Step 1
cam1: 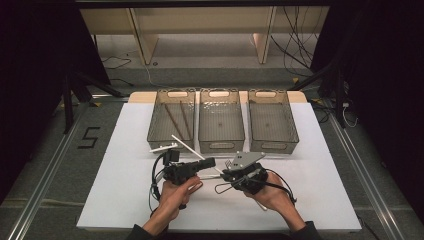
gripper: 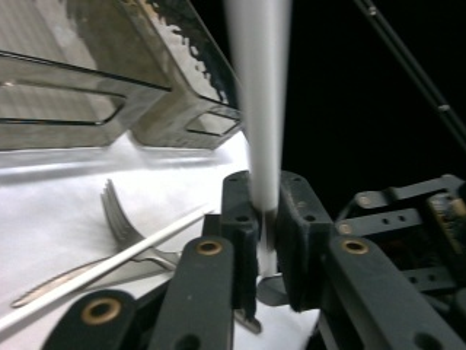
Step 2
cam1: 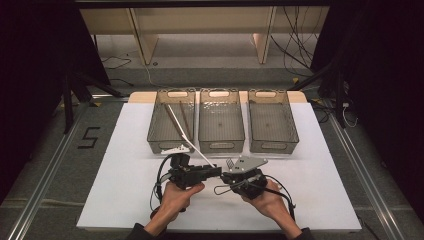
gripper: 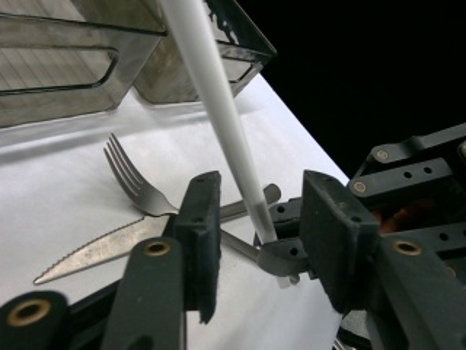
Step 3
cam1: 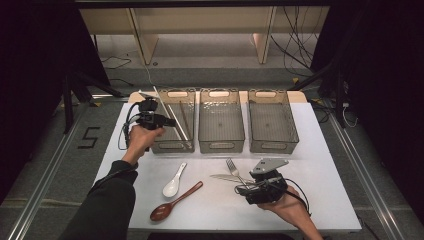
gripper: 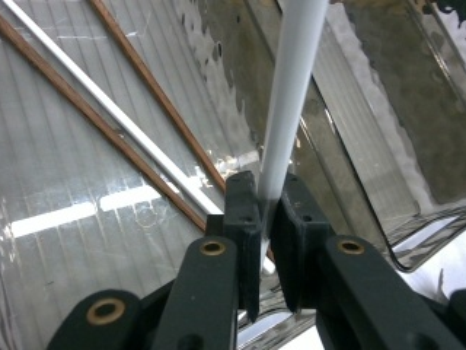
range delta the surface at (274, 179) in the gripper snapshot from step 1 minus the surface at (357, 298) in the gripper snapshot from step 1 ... 3 cm
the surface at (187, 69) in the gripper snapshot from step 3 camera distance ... 24 cm
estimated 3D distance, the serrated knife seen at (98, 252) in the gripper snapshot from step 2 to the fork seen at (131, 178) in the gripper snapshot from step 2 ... 6 cm
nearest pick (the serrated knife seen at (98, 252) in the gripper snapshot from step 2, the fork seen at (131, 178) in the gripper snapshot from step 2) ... the serrated knife
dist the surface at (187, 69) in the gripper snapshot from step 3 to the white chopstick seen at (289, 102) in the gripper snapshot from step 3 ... 18 cm
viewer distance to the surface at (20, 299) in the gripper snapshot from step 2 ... 6 cm
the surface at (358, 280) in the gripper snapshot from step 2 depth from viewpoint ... 7 cm
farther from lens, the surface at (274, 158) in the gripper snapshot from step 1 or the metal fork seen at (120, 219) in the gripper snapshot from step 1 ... the metal fork seen at (120, 219) in the gripper snapshot from step 1
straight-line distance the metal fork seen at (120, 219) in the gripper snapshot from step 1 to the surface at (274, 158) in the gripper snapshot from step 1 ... 17 cm
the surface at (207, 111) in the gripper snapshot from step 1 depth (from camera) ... 30 cm
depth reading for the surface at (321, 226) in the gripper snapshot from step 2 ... 8 cm
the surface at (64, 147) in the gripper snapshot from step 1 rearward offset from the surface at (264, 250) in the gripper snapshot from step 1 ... 12 cm
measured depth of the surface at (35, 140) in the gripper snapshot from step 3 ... 18 cm
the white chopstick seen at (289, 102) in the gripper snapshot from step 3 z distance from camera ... 7 cm
